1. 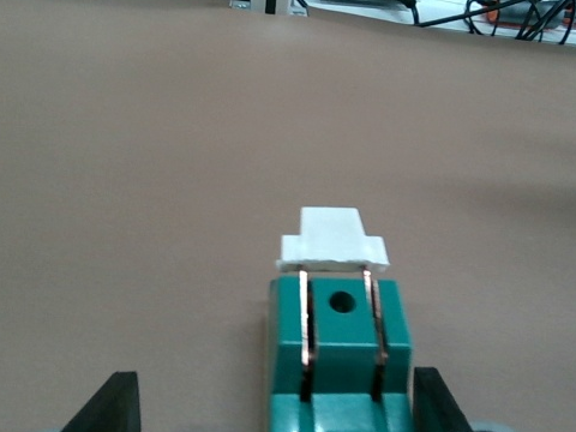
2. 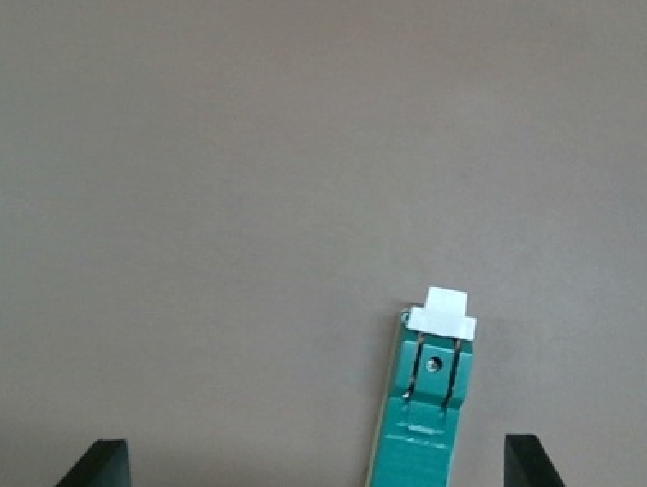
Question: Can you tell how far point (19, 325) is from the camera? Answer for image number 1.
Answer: ~184mm

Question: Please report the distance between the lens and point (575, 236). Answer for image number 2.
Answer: ~417mm

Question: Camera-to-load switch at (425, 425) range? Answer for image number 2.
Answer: ~367mm

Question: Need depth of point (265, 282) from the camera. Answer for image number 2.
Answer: ~414mm

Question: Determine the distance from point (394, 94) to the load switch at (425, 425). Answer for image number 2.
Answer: ~218mm

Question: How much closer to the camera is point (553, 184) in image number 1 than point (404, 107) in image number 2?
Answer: 137mm

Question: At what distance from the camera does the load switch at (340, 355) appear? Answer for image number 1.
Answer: ~136mm

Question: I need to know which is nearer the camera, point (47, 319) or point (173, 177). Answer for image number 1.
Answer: point (47, 319)

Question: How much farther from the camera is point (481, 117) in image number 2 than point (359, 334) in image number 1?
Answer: 292mm

